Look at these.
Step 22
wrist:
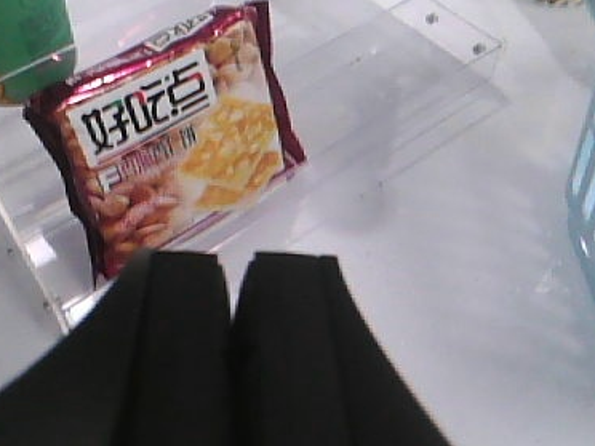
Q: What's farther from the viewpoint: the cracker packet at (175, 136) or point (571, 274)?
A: Point (571, 274)
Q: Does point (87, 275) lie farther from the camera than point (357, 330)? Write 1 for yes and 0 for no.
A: 1
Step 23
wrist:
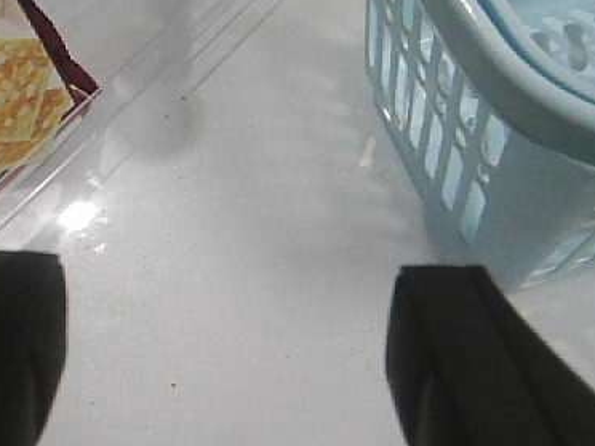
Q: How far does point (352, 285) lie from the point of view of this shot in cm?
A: 41 cm
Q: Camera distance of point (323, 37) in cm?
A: 48 cm
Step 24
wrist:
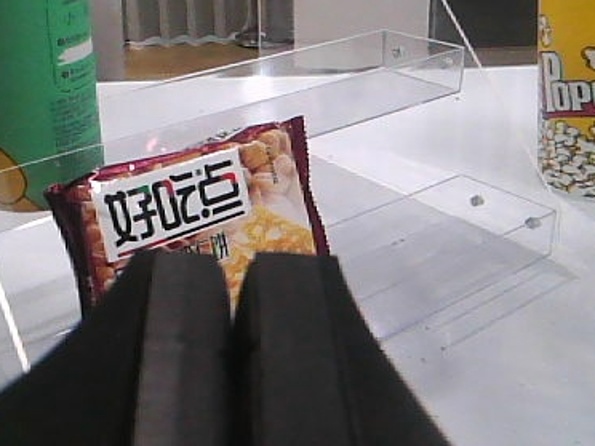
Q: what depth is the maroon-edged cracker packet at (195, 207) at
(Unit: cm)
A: 37 cm
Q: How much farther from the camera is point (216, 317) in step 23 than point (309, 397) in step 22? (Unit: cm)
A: 31 cm
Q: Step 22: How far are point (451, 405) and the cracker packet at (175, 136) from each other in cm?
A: 20 cm
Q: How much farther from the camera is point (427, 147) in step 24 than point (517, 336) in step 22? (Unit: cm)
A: 27 cm
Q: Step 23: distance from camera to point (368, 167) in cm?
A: 44 cm
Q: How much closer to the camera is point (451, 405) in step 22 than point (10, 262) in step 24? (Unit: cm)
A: 12 cm
